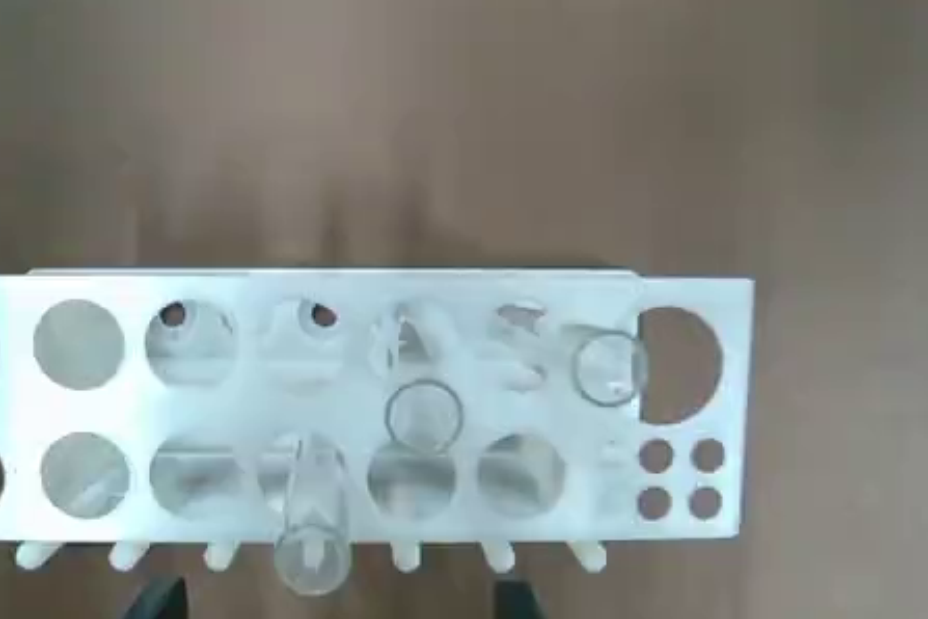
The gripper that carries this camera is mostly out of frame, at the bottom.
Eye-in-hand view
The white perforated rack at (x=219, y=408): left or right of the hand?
left

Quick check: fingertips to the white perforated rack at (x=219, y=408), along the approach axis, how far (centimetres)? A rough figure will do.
5

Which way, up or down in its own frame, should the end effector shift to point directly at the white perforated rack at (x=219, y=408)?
up

